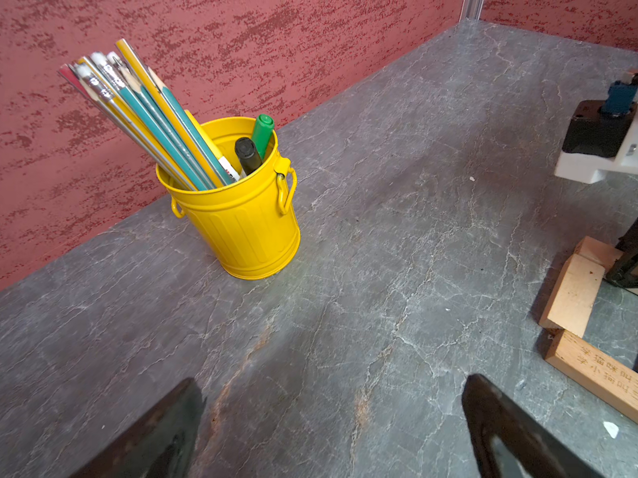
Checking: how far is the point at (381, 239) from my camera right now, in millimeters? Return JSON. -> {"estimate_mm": 289}
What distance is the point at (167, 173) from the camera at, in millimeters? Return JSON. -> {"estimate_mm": 224}
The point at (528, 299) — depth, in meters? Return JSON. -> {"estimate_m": 0.231}
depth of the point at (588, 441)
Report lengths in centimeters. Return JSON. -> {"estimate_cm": 17.2}
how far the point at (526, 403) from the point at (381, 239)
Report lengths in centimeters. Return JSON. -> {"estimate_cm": 17.2}
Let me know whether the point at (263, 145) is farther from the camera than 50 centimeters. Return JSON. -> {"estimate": false}
